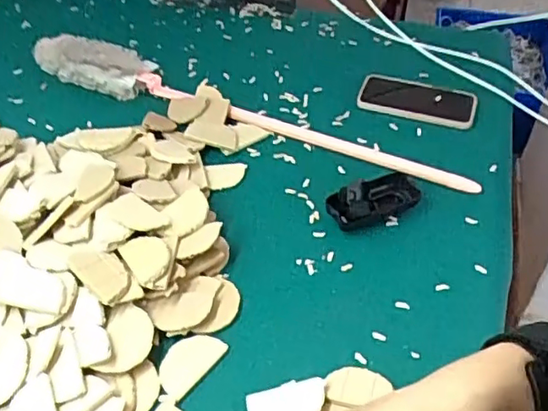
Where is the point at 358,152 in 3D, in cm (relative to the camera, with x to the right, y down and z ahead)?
(10.8, -6.7, 75.8)

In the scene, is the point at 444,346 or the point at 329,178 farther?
the point at 329,178

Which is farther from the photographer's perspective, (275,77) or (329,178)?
(275,77)

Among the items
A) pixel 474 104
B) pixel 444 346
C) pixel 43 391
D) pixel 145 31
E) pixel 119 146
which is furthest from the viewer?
pixel 145 31

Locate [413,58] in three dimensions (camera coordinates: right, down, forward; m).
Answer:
(0.215, -0.224, 0.904)

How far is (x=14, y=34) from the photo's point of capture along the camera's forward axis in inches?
39.52

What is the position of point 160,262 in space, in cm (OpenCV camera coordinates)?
(-11.3, 5.6, 59.0)

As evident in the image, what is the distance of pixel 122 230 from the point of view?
610mm

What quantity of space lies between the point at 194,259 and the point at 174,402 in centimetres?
14.2

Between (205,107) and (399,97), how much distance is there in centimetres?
28.9

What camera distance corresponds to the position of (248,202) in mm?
711

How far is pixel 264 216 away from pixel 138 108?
0.935ft

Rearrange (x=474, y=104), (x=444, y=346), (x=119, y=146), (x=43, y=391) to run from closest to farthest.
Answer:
(x=43, y=391) → (x=444, y=346) → (x=119, y=146) → (x=474, y=104)

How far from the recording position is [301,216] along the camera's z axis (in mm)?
700

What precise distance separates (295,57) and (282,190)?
31.5cm

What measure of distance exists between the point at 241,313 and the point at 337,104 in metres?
0.40

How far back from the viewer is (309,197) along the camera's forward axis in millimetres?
719

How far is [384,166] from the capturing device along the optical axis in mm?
741

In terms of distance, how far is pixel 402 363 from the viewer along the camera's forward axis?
0.56 metres

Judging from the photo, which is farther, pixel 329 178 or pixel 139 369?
pixel 329 178

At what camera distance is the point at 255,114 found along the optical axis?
809 millimetres

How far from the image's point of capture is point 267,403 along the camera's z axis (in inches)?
20.76

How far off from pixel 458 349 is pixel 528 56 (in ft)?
4.73
